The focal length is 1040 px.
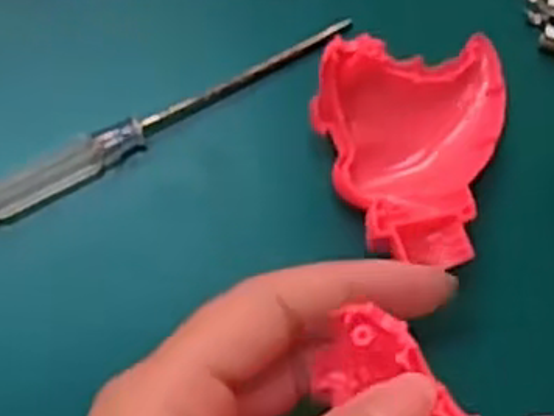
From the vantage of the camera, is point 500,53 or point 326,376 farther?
point 500,53

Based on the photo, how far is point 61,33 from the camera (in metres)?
0.315

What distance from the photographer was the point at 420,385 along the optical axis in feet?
0.746

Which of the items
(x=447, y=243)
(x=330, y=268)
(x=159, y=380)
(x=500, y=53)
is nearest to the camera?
(x=159, y=380)

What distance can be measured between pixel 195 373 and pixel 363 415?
37 millimetres

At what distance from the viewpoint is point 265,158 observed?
1.007 feet

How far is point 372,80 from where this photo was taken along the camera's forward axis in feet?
0.949

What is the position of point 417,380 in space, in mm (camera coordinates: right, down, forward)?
(31, 38, 228)

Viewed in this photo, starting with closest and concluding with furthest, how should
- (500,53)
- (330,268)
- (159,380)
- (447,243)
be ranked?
(159,380)
(330,268)
(447,243)
(500,53)

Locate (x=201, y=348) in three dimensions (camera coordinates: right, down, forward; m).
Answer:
(-0.016, 0.031, 0.226)

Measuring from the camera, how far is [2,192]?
0.284 meters

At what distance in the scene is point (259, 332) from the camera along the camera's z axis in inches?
9.15

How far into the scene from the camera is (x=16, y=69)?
312 mm

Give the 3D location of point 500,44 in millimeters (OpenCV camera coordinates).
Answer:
(65, -48, 306)

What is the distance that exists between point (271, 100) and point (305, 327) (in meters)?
0.088

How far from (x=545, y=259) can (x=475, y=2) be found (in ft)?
0.256

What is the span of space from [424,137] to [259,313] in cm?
8.7

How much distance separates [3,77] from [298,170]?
0.094 meters

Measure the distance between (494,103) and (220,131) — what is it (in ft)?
0.259

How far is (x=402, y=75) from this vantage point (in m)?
0.292

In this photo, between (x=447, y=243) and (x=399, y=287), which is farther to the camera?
(x=447, y=243)

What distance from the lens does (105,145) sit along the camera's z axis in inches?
11.37
